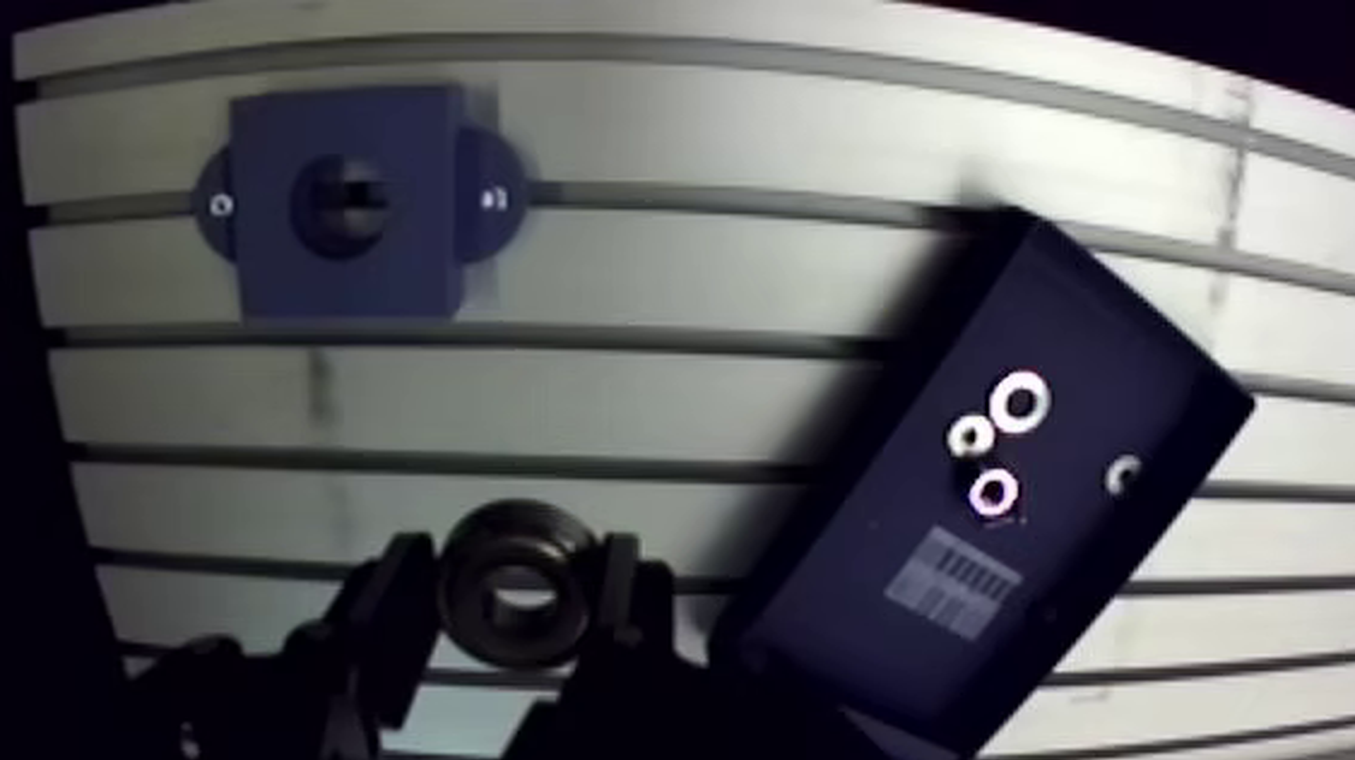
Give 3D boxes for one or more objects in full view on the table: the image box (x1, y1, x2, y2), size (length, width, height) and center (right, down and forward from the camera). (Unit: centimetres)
1. blue block with hole: [193, 84, 527, 320]; [11.5, 7.5, 2.6]; [-10.8, -6.1, 28.9] cm

